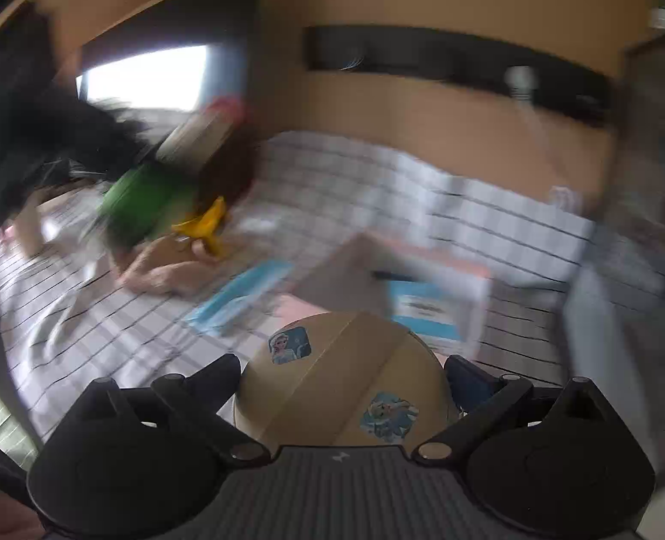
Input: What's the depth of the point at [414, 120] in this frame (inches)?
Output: Approximately 18.2 in.
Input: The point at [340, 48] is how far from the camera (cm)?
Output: Maybe 44.5 cm.
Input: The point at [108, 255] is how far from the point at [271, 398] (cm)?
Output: I get 49.3 cm.
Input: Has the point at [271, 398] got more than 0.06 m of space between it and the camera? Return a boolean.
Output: True
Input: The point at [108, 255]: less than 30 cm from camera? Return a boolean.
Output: False
